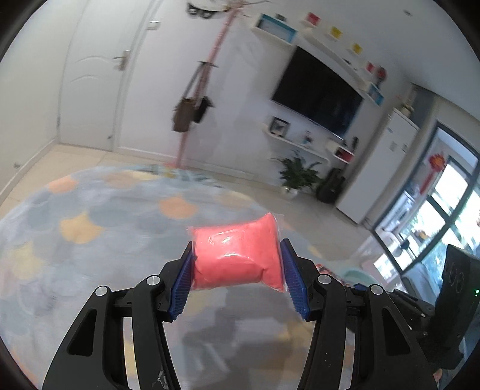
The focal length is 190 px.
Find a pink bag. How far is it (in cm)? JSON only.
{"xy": [236, 255], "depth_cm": 10.0}
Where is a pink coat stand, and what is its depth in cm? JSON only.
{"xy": [215, 49], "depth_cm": 99.5}
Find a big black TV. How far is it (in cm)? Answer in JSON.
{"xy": [317, 93], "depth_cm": 149.1}
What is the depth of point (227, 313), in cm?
17.9
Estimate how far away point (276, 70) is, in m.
1.353
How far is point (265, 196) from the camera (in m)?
1.910
